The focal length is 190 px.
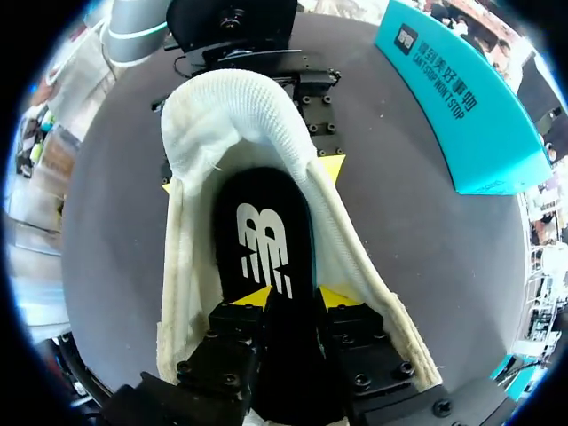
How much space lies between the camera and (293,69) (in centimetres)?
8.8

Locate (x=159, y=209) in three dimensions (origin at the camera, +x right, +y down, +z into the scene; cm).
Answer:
(-13.3, -0.9, 14.6)

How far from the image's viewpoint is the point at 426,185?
167mm

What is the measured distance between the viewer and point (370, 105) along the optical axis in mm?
187

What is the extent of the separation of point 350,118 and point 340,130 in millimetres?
25

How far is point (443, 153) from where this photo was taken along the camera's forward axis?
0.592 feet

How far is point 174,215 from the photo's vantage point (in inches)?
2.41

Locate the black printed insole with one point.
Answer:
[264, 238]

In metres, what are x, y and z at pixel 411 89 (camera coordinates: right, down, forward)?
(0.184, -0.207, 0.203)

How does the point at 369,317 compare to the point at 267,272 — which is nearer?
the point at 369,317

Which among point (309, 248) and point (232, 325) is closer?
point (232, 325)

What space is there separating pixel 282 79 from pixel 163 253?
6.72 inches

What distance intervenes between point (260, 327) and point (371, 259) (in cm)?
11.0

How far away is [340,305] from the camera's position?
0.082 m

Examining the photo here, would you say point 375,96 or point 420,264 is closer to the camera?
point 420,264

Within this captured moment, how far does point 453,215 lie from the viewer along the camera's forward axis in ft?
0.535

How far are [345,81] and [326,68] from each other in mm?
146

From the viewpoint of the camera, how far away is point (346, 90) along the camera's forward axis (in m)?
0.190
